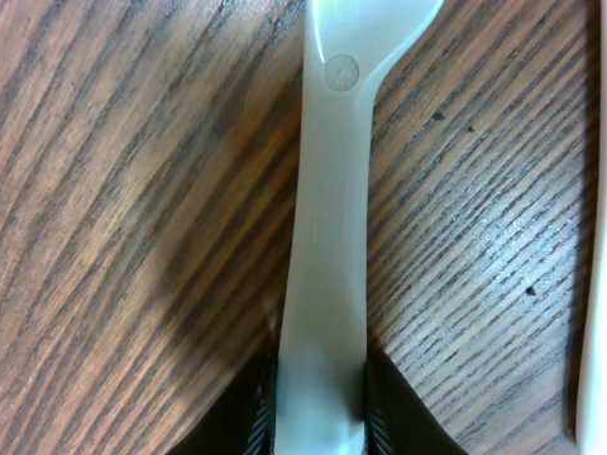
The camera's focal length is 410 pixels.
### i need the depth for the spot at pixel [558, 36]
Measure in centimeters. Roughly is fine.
7 centimeters.

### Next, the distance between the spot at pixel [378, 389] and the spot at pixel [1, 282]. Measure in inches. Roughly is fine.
3 inches.

